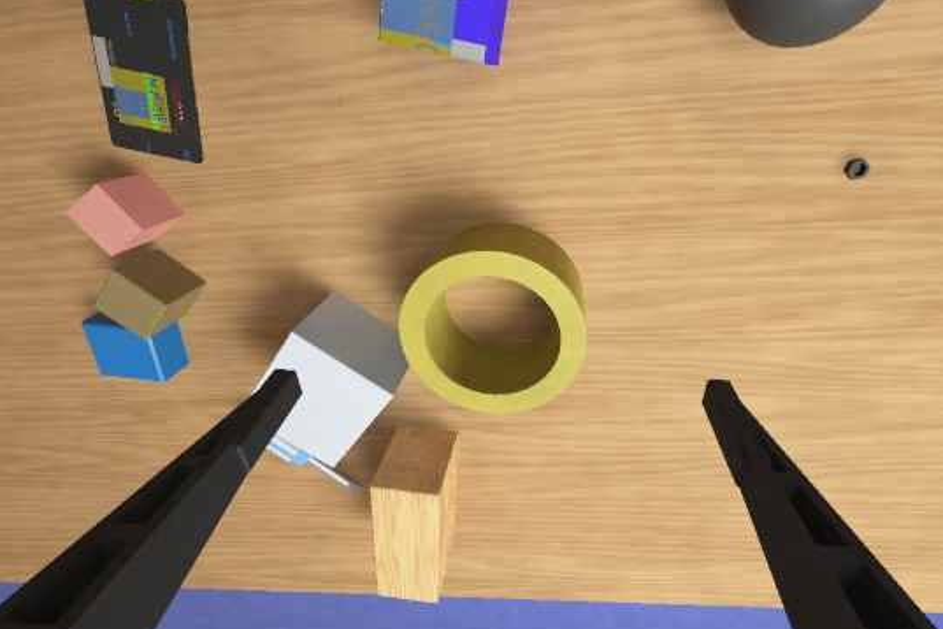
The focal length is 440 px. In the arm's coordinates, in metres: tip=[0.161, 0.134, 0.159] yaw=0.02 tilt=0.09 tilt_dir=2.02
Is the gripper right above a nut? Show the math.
Nut: pixel (861, 173)
Spot straight below the gripper: (536, 214)
Gap right in the picture ≈ 0.175 m
Gap up in the picture ≈ 0.029 m
Picture right, in the arm's axes = (cos(yaw), sin(yaw)) = (cos(0.02), sin(0.02)) = (1.000, 0.020)
Picture up, in the arm's axes = (-sin(yaw), cos(yaw)) = (-0.020, 1.000)
Move = gap right × picture right + gap up × picture up = 0.175 × (1.000, 0.020) + 0.029 × (-0.020, 1.000) = (0.174, 0.033) m
Target = tip + move = (0.161, 0.134) + (0.174, 0.033) = (0.335, 0.167) m
Distance to move = √(0.174² + 0.033²) = 0.177 m
Lined up (within 0.02 m)? 0.177 ≥ 0.02, so no
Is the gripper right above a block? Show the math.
Block: pixel (415, 512)
Spot straight below the gripper: (536, 214)
Gap right in the picture ≈ -0.075 m
Gap up in the picture ≈ -0.187 m
Picture right, in the arm's axes = (cos(yaw), sin(yaw)) = (cos(0.02), sin(0.02)) = (1.000, 0.020)
Picture up, in the arm's axes = (-sin(yaw), cos(yaw)) = (-0.020, 1.000)
Move = gap right × picture right + gap up × picture up = -0.075 × (1.000, 0.020) + (-0.187) × (-0.020, 1.000) = (-0.071, -0.189) m
Target = tip + move = (0.161, 0.134) + (-0.071, -0.189) = (0.090, -0.055) m
Distance to move = √((-0.071)² + (-0.189)²) = 0.202 m
Lined up (within 0.02 m)? 0.202 ≥ 0.02, so no
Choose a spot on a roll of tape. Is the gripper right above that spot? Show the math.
Roll of tape: pixel (478, 362)
Spot straight below the gripper: (536, 214)
Gap right in the picture ≈ -0.035 m
Gap up in the picture ≈ -0.092 m
Picture right, in the arm's axes = (cos(yaw), sin(yaw)) = (cos(0.02), sin(0.02)) = (1.000, 0.020)
Picture up, in the arm's axes = (-sin(yaw), cos(yaw)) = (-0.020, 1.000)
Move = gap right × picture right + gap up × picture up = -0.035 × (1.000, 0.020) + (-0.092) × (-0.020, 1.000) = (-0.033, -0.093) m
Target = tip + move = (0.161, 0.134) + (-0.033, -0.093) = (0.128, 0.041) m
Distance to move = √((-0.033)² + (-0.093)²) = 0.099 m
Lined up (within 0.02 m)? 0.099 ≥ 0.02, so no
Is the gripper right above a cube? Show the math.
Cube: pixel (125, 213)
Spot straight below the gripper: (536, 214)
Gap right in the picture ≈ -0.226 m
Gap up in the picture ≈ 0.005 m
Picture right, in the arm's axes = (cos(yaw), sin(yaw)) = (cos(0.02), sin(0.02)) = (1.000, 0.020)
Picture up, in the arm's axes = (-sin(yaw), cos(yaw)) = (-0.020, 1.000)
Move = gap right × picture right + gap up × picture up = -0.226 × (1.000, 0.020) + 0.005 × (-0.020, 1.000) = (-0.226, 0.000) m
Target = tip + move = (0.161, 0.134) + (-0.226, 0.000) = (-0.065, 0.134) m
Distance to move = √((-0.226)² + 0.000²) = 0.226 m
Lined up (within 0.02 m)? 0.226 ≥ 0.02, so no
